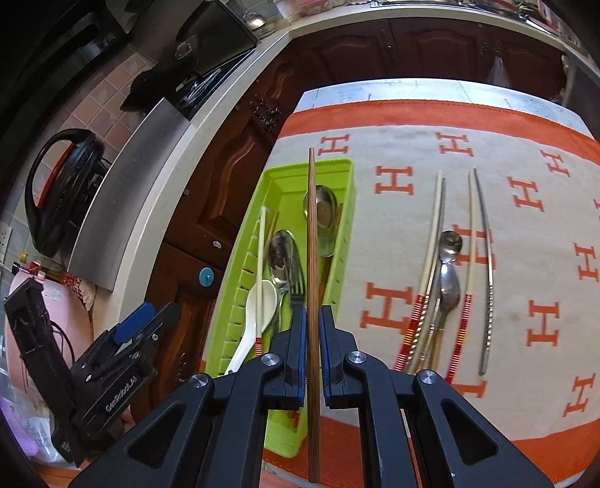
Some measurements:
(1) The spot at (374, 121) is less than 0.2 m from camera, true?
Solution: nope
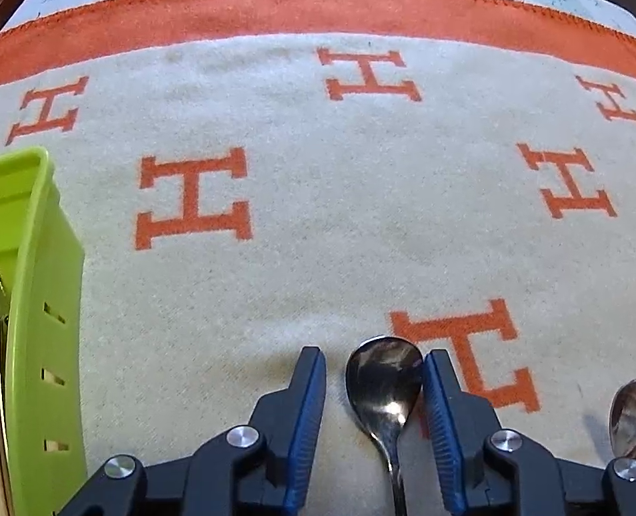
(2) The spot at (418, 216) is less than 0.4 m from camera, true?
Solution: yep
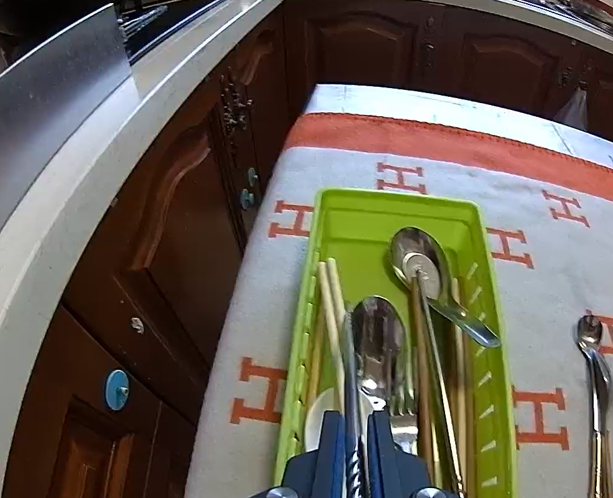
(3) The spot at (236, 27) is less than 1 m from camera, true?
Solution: yep
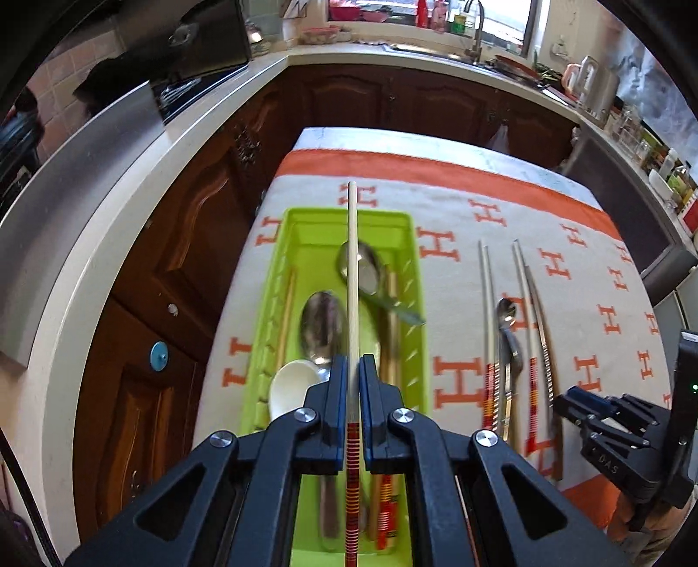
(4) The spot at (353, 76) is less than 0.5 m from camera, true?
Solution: nope
